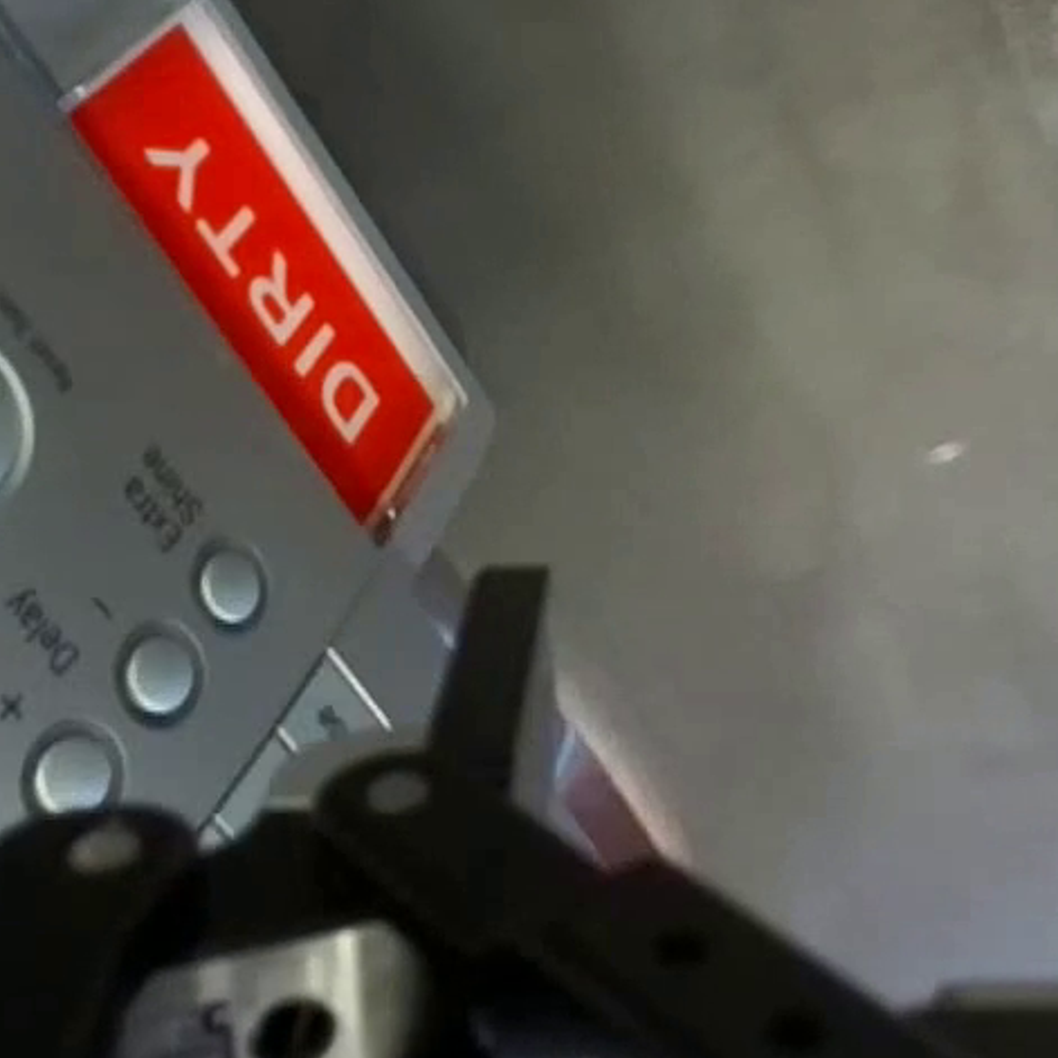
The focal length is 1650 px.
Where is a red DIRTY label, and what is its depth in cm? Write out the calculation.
Pixel: (169, 133)
Endpoints: (123, 66), (411, 470)
Size in the image = √((411 − 123)² + (470 − 66)²) = 496 px
Real size ≈ 7.4 cm
Depth = focal length × real size ÷ size in the image = 1650 × 7.4 ÷ 496 = 24.6 cm
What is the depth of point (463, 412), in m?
0.274
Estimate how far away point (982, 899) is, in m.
1.223
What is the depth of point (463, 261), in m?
0.957
